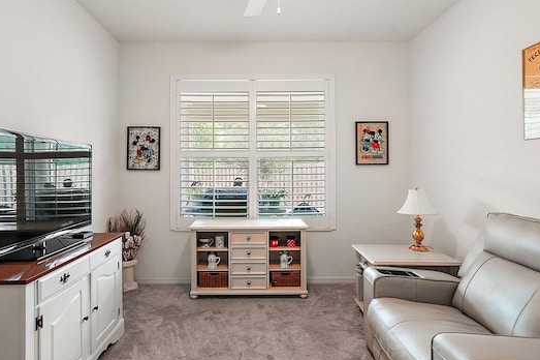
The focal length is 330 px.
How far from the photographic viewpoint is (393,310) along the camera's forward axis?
2047mm

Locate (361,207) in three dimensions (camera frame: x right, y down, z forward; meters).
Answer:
(1.05, 0.31, 3.92)

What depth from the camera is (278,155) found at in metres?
3.86

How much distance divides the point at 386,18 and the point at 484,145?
151cm

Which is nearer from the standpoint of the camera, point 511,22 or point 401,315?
point 401,315

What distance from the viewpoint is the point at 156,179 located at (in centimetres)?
377

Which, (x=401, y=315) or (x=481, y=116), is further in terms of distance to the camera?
(x=481, y=116)

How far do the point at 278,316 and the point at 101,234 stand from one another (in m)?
1.67

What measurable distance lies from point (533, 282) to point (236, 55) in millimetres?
3262

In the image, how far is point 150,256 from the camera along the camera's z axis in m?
3.78

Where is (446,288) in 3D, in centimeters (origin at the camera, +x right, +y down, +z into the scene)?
(115, 71, 228)

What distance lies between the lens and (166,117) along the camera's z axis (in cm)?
376

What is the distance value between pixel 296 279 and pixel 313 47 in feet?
8.45

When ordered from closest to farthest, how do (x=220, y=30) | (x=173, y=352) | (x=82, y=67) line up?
(x=173, y=352) → (x=82, y=67) → (x=220, y=30)

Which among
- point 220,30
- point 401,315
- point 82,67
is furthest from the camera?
point 220,30

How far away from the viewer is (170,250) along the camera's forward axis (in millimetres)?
3791

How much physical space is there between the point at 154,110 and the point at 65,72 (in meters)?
1.14

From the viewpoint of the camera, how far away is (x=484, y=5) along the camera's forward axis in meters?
2.68

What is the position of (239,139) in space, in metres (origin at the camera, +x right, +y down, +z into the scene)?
(-0.37, -0.48, 3.84)

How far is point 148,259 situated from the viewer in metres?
3.78

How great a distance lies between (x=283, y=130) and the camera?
3858 millimetres

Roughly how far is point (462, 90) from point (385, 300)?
1989mm

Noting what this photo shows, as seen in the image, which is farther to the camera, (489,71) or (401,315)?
(489,71)
